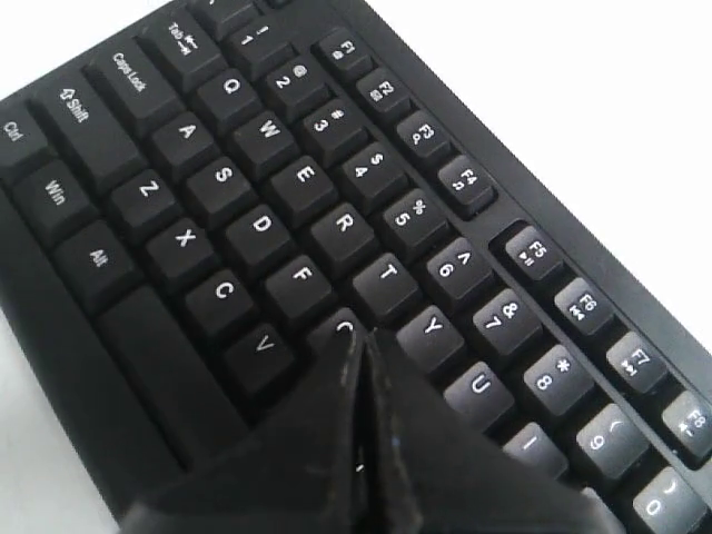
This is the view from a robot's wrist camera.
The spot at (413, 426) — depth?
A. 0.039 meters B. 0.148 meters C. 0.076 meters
C.
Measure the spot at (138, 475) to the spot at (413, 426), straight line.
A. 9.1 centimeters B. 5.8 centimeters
A.
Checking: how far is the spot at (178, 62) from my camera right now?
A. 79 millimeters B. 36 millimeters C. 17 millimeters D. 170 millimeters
D.
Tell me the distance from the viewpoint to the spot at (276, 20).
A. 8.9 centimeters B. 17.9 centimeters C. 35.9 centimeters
B.
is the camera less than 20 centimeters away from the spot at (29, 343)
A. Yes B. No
A.
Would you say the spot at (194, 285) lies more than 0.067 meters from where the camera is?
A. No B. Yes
B.
